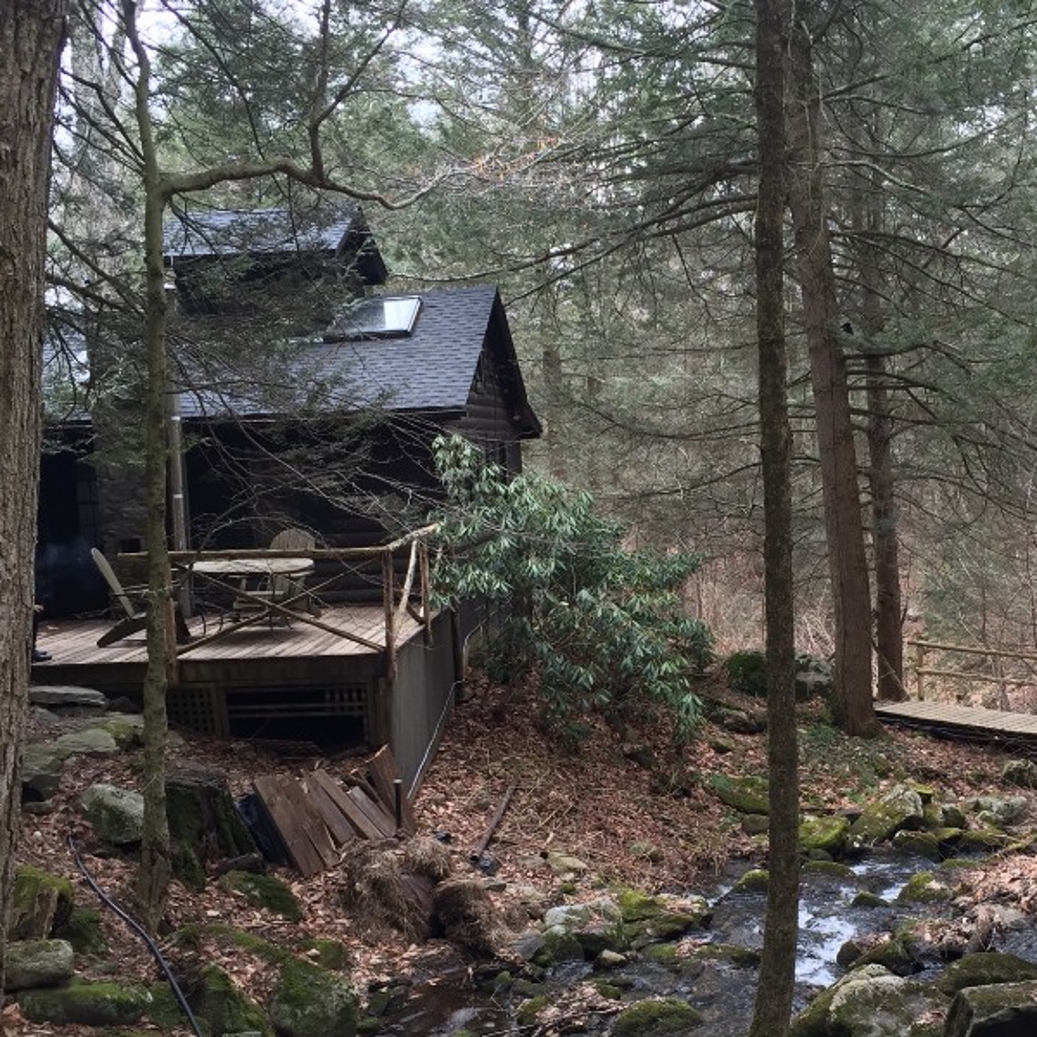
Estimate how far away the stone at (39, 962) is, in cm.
512.5
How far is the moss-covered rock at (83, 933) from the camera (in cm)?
575.4
